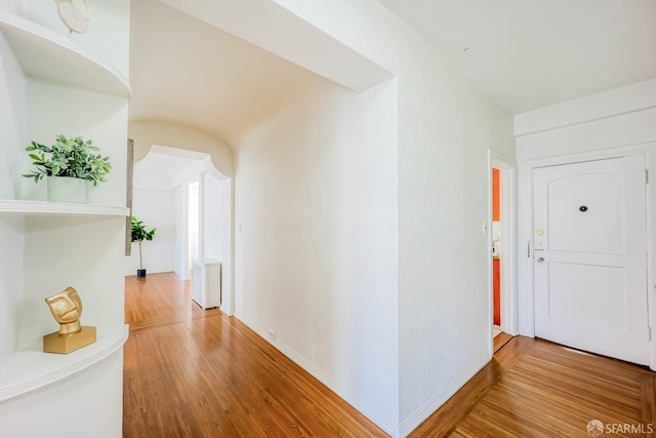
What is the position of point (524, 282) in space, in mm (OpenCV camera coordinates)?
(2338, 757, 3207)

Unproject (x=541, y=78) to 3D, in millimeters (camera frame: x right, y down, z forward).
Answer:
(1887, -1240, 2377)

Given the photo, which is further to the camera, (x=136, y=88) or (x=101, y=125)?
(x=136, y=88)

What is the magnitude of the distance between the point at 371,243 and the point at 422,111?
100 centimetres

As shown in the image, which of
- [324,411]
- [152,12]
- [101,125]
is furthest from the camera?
[324,411]

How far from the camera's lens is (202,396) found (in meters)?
2.11

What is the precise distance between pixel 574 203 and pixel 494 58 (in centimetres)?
190

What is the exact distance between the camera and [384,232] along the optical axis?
1.79 meters

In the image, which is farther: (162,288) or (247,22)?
(162,288)

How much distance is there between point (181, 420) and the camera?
186 centimetres

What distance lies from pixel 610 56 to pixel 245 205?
3.78 m

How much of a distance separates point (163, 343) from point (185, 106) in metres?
2.63

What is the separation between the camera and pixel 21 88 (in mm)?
877

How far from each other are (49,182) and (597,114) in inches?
160

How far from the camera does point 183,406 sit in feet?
6.54

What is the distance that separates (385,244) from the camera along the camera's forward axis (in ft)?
5.85

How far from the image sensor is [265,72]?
2.23 m

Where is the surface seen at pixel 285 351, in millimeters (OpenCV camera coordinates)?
(-435, 1352, 2752)

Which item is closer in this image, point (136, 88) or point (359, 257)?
point (359, 257)

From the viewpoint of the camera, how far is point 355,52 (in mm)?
1492

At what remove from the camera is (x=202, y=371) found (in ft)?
8.04

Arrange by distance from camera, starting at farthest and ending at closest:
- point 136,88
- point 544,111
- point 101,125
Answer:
point 544,111, point 136,88, point 101,125

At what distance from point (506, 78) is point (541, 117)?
3.34ft
